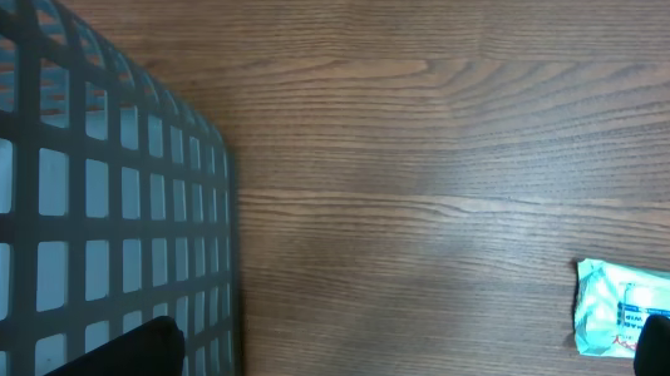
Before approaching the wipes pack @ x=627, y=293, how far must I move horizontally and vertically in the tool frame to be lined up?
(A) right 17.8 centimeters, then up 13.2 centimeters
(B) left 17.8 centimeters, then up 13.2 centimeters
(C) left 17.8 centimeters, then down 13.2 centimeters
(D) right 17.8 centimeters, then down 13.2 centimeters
(D) right 17.8 centimeters, then down 13.2 centimeters
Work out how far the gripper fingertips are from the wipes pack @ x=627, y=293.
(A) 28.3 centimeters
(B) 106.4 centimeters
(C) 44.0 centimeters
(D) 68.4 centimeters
(A) 28.3 centimeters
